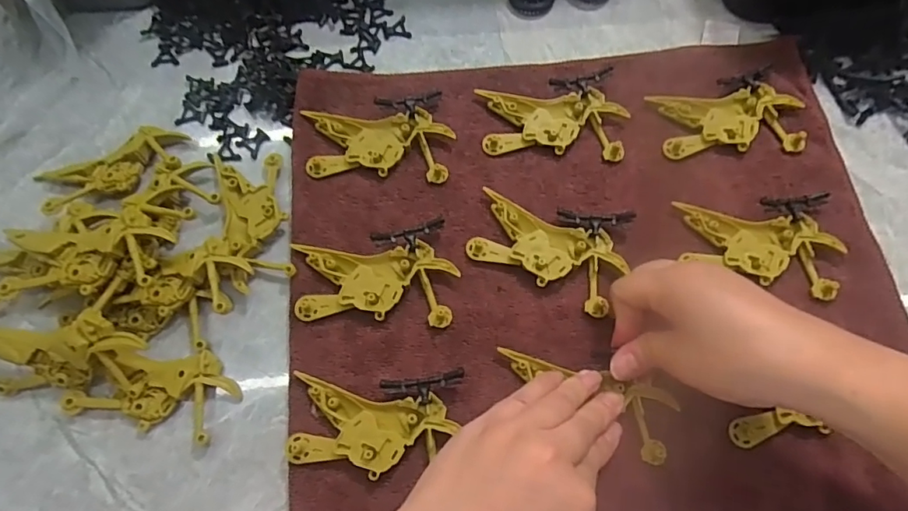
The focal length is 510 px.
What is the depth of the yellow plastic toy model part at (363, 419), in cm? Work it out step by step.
Edge pixels: (309, 398), (459, 424)
Real size ≈ 8.9 cm
Size in pixels = √((459 − 309)² + (424 − 398)²) = 152 px
Distance = focal length × real size ÷ size in pixels = 510 × 8.9 ÷ 152 = 29.9 cm
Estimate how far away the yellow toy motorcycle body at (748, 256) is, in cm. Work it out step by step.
Edge pixels: (671, 204), (847, 249)
Real size ≈ 12.0 cm
Size in pixels = √((847 − 671)² + (249 − 204)²) = 182 px
Distance = focal length × real size ÷ size in pixels = 510 × 12.0 ÷ 182 = 33.6 cm
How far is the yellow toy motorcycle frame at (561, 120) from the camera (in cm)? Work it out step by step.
Edge pixels: (487, 106), (630, 114)
Real size ≈ 10.3 cm
Size in pixels = √((630 − 487)² + (114 − 106)²) = 143 px
Distance = focal length × real size ÷ size in pixels = 510 × 10.3 ÷ 143 = 36.7 cm
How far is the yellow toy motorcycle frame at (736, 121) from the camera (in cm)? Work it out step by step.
Edge pixels: (661, 113), (804, 105)
Real size ≈ 10.3 cm
Size in pixels = √((804 − 661)² + (113 − 105)²) = 143 px
Distance = focal length × real size ÷ size in pixels = 510 × 10.3 ÷ 143 = 36.7 cm
